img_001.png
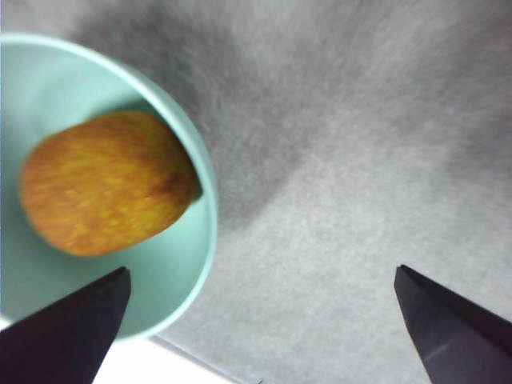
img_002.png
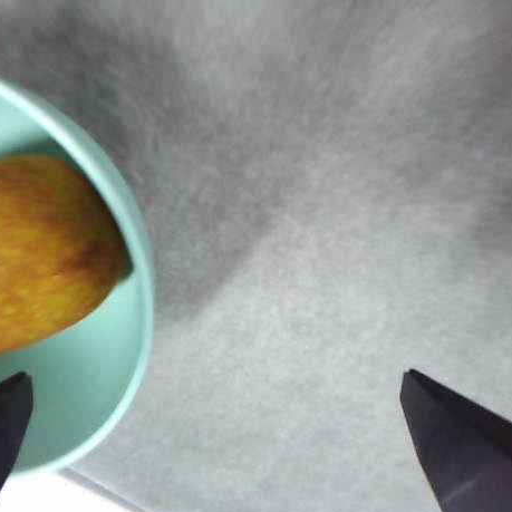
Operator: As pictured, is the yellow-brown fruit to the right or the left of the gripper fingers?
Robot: left
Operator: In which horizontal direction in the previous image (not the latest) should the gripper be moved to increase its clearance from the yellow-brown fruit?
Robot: right
